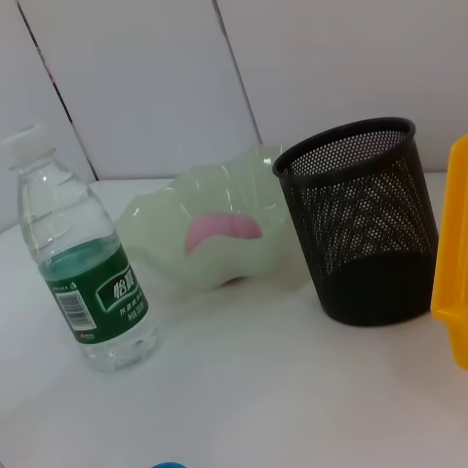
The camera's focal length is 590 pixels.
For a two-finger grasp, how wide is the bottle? Just about 5.9 cm.
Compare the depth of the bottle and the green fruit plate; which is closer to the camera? Should be the bottle.
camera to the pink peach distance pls Depth: 46.0 cm.
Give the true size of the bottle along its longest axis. Around 17.6 cm long.
